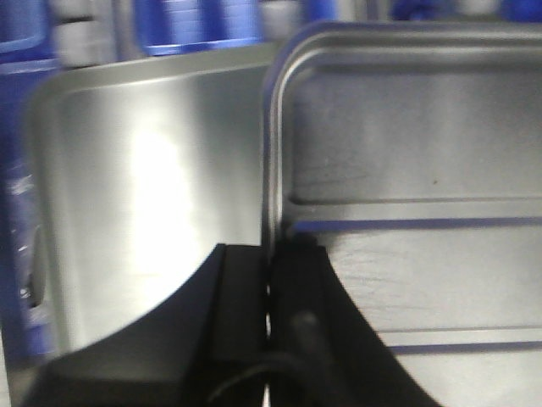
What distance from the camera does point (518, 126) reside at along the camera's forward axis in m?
0.13

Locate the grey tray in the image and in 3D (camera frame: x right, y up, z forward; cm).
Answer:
[145,187], at (-8.0, -0.2, 28.6)

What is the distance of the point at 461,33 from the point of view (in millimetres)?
115

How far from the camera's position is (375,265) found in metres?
0.14

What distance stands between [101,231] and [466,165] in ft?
0.78

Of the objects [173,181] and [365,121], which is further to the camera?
[173,181]

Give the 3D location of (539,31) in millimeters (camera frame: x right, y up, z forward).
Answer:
(78, 43, 117)

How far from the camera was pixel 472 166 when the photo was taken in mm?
129

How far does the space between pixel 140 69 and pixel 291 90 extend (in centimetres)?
19.0

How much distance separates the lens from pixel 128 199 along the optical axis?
0.29 meters

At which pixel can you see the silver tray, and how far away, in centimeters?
(406, 153), 12.7 centimeters

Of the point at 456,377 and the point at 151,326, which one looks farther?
the point at 456,377

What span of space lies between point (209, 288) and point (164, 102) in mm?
216

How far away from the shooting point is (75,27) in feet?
0.91

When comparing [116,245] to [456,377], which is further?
[116,245]

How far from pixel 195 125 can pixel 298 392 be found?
235 mm

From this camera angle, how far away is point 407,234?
134 millimetres

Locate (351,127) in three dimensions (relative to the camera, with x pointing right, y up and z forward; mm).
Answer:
(27, 17, 124)

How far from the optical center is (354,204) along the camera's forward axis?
5.05 inches
